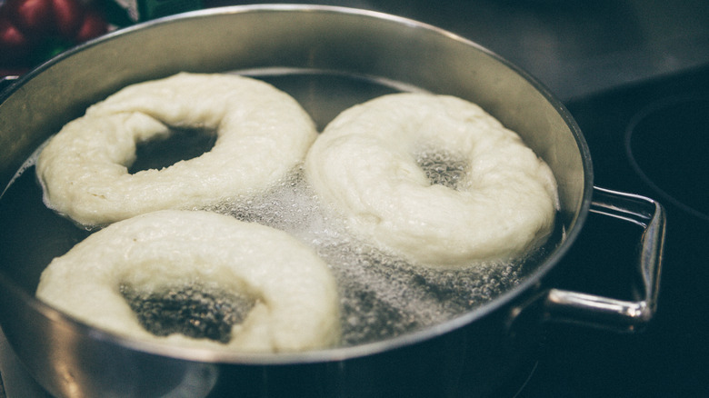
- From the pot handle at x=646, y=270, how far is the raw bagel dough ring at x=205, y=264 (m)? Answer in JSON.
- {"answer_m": 0.171}
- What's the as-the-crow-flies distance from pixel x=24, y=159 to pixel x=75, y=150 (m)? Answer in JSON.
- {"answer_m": 0.038}
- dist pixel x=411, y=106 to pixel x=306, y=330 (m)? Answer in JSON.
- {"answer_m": 0.155}
